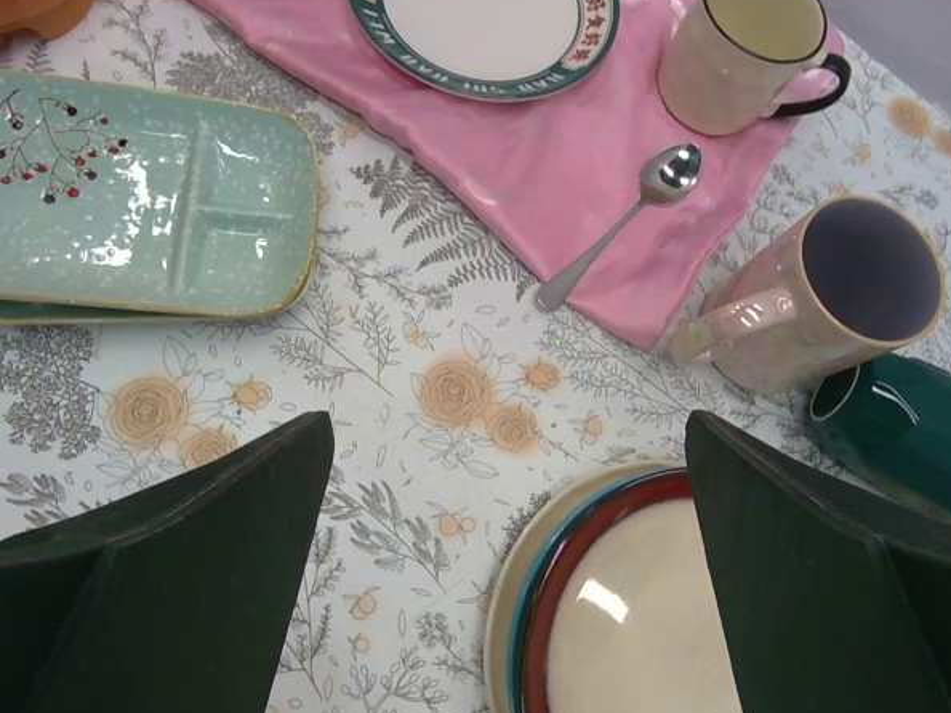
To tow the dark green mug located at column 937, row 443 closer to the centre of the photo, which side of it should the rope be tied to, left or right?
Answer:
left
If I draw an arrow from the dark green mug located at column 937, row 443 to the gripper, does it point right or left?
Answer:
left
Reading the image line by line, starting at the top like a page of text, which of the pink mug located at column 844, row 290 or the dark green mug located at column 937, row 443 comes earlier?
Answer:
the pink mug
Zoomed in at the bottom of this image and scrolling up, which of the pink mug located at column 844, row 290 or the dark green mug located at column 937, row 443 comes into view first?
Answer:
the dark green mug
